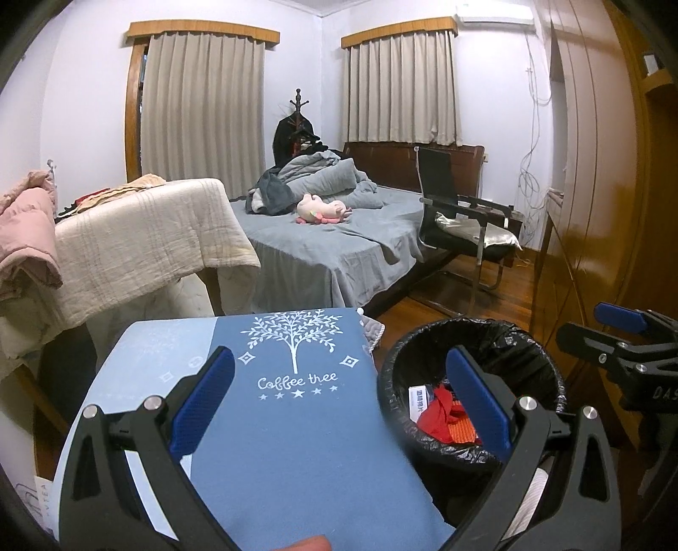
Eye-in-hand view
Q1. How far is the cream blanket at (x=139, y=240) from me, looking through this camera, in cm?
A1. Around 55.7cm.

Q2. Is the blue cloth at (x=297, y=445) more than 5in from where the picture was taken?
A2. yes

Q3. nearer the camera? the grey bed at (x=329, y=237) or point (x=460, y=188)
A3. The grey bed at (x=329, y=237), by the look of it.

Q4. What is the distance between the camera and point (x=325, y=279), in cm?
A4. It's roughly 99.9cm from the lens.

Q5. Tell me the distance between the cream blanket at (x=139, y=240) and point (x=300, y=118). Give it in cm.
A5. Close to 298.0cm.

